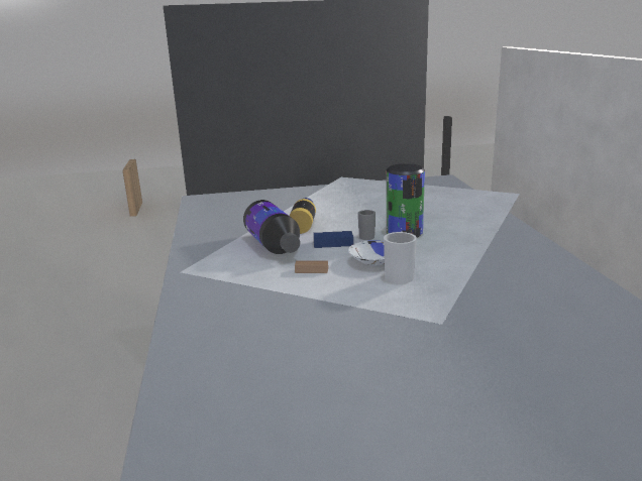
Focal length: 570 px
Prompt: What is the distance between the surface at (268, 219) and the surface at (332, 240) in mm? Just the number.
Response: 118

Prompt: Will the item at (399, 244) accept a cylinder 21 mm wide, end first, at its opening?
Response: yes

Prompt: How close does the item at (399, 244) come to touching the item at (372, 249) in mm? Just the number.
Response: 8

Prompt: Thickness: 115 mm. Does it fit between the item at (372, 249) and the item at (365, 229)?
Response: no

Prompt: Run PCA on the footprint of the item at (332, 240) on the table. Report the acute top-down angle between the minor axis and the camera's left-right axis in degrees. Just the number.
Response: 88

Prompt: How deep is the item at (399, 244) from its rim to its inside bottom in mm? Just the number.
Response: 62

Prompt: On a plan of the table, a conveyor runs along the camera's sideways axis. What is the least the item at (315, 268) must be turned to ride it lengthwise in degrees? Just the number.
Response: 5

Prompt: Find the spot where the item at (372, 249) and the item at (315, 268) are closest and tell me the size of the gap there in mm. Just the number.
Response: 37

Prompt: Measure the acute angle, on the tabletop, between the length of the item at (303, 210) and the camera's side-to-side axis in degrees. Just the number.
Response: 85

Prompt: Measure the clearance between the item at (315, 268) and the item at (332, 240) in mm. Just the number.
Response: 87

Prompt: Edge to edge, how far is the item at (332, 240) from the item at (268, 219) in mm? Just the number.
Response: 26

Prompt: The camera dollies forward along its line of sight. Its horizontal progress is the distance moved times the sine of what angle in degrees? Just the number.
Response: 69

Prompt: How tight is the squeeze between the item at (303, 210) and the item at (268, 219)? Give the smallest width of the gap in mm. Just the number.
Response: 11

